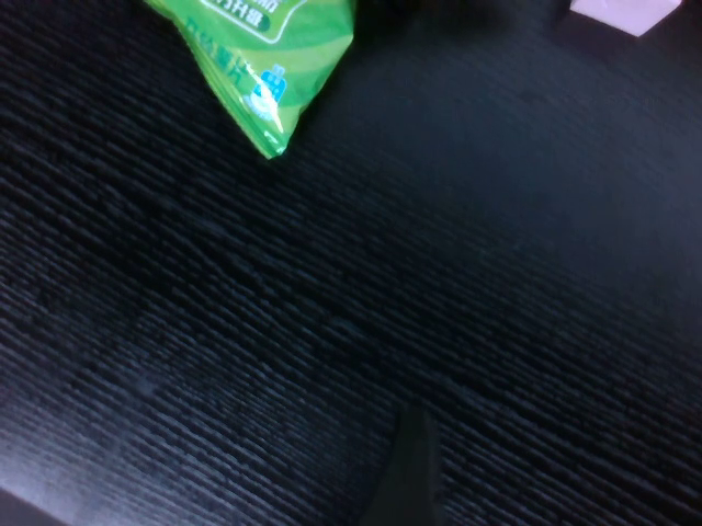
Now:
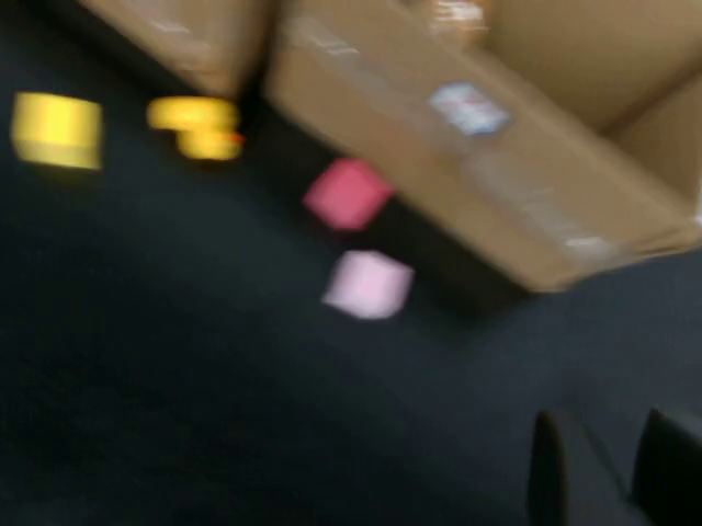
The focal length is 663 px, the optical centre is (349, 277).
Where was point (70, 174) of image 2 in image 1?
out of view
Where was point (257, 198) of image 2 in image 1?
out of view
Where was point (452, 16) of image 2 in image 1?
out of view
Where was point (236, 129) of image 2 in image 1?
out of view
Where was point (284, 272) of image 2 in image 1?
out of view
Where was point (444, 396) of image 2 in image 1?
out of view
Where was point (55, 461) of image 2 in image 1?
[177, 268]
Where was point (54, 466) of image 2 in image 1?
[176, 275]
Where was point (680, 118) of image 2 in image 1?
out of view
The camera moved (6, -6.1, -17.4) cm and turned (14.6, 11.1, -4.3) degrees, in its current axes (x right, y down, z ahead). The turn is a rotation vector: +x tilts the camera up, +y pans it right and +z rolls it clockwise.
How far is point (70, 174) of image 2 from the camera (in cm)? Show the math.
Match in image 1: out of view, so can't triangulate
Depth by eye ~ 49.0 cm
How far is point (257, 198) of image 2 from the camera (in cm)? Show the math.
Match in image 1: out of view, so can't triangulate
Depth by eye ~ 53.6 cm
